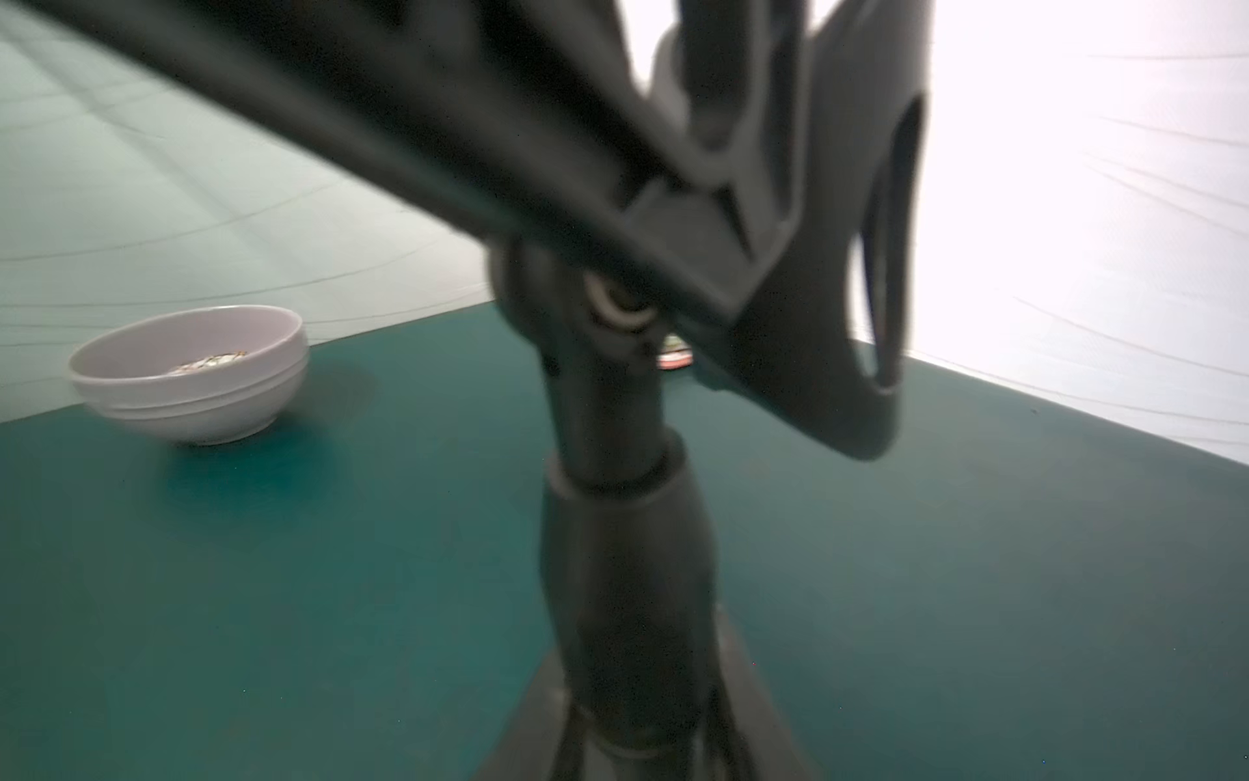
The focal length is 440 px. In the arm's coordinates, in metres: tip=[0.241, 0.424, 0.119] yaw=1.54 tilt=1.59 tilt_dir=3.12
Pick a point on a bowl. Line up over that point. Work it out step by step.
Bowl: pixel (249, 392)
Going straight down, the gripper lands at: (636, 633)
Gap right in the image ≈ -0.259 m
Gap up in the image ≈ 0.195 m
Image right, in the arm's axes = (cos(yaw), sin(yaw)) = (cos(1.54), sin(1.54)) = (0.031, 1.000)
Image up, in the arm's axes = (-sin(yaw), cos(yaw)) = (-1.000, 0.031)
Move = gap right × image right + gap up × image up = -0.259 × (0.031, 1.000) + 0.195 × (-1.000, 0.031) = (-0.203, -0.253) m
Target = tip + move = (0.241, 0.424) + (-0.203, -0.253) = (0.038, 0.171) m
Length of the move = √((-0.203)² + (-0.253)²) = 0.324 m
Lined up already (within 0.02 m)? 0.324 ≥ 0.02, so no
